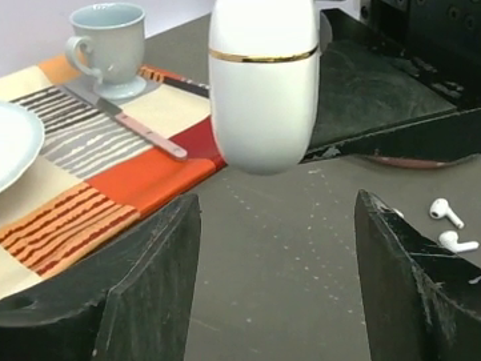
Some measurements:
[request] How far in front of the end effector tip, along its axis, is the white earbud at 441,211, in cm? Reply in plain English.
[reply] Approximately 16.5 cm.
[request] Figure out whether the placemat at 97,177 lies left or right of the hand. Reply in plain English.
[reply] Confirmed: left.
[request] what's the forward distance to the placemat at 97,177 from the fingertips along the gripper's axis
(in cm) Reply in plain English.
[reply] That'd be 20.6 cm.
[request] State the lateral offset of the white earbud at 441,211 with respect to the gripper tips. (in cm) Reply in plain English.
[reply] I'd say 14.6 cm right.
